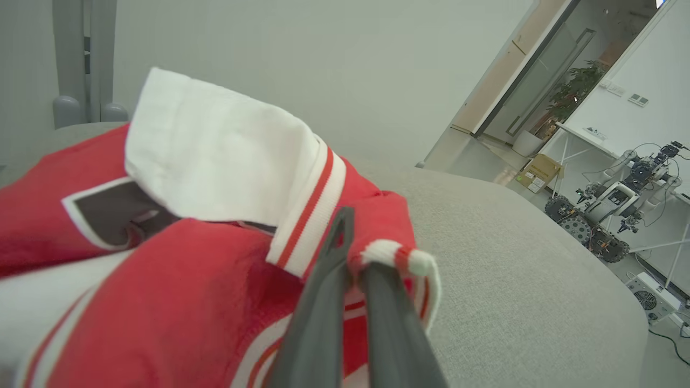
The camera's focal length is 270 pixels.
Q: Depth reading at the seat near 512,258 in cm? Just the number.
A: 40.5
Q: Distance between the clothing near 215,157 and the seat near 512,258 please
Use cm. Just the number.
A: 43.3
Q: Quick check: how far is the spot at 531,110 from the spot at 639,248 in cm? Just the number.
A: 219.5
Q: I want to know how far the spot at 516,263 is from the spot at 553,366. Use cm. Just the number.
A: 16.7
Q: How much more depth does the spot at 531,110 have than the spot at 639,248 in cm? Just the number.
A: 138.9
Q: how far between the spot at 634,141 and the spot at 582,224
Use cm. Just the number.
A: 120.2
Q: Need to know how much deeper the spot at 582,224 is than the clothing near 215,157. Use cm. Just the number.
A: 176.1
